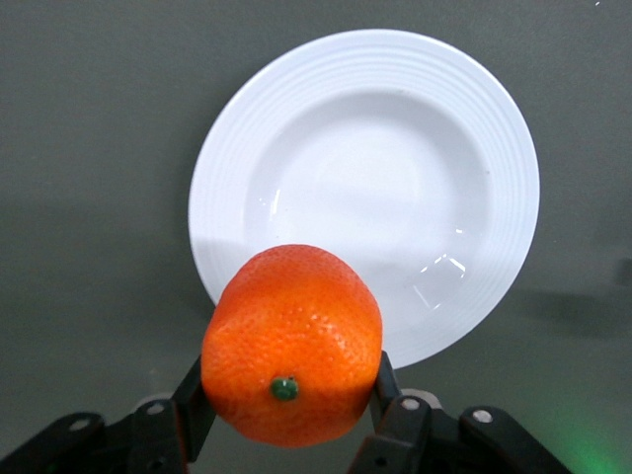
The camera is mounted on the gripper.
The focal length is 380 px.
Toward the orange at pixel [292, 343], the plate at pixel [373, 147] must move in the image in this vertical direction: down.
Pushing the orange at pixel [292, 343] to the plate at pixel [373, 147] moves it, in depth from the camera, farther
